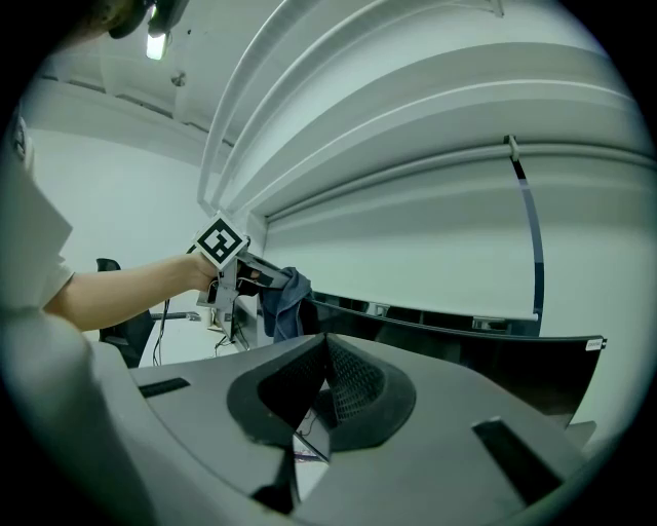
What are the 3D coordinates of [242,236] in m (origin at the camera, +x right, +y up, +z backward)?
(-0.135, 0.039, -0.230)

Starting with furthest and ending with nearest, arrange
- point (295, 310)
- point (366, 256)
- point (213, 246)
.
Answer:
1. point (366, 256)
2. point (295, 310)
3. point (213, 246)

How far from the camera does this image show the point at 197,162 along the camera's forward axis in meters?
1.614

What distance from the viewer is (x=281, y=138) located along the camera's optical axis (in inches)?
32.92

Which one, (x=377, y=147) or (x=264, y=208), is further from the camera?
(x=264, y=208)

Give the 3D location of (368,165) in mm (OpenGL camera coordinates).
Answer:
(195, 456, -667)

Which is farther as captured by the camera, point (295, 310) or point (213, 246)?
point (295, 310)

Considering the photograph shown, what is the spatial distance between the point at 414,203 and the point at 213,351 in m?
1.304

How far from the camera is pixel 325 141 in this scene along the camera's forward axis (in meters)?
0.732

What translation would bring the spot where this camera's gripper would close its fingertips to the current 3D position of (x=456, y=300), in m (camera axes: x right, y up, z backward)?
(0.436, -0.079, -0.316)

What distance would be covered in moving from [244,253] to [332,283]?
0.590 m

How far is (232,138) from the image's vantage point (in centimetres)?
186.1

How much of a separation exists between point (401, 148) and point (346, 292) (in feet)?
2.245

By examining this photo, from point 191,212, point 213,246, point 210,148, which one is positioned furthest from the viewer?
point 191,212

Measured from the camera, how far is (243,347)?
82.5 cm

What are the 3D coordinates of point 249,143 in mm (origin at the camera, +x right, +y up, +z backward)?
(-489, 744, -785)

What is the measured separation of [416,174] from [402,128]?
0.209 metres

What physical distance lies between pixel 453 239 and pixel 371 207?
394mm

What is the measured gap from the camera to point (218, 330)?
3.244 feet

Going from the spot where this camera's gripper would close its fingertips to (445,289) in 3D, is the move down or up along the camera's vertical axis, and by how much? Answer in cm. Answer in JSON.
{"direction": "down", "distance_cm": 4.4}

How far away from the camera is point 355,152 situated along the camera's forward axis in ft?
1.954

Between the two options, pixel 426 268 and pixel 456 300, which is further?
pixel 426 268

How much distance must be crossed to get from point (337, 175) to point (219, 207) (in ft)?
6.178

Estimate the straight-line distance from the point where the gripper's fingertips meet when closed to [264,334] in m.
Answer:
0.352

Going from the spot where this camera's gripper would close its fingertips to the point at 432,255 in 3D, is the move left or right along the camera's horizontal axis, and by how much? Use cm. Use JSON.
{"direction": "right", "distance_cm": 38.9}

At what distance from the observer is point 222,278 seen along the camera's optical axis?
0.726 ft

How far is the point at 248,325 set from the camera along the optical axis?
787 millimetres
